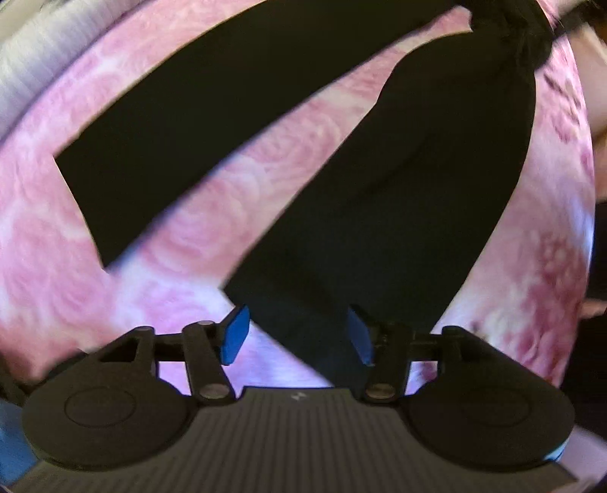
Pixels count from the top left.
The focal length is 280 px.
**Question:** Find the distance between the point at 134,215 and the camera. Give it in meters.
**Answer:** 0.242 m.

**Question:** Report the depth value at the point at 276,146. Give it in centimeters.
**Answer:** Somewhere near 26.0 cm.

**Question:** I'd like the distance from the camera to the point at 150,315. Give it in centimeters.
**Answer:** Roughly 22.0 cm from the viewpoint.

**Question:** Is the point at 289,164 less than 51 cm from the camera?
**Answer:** Yes

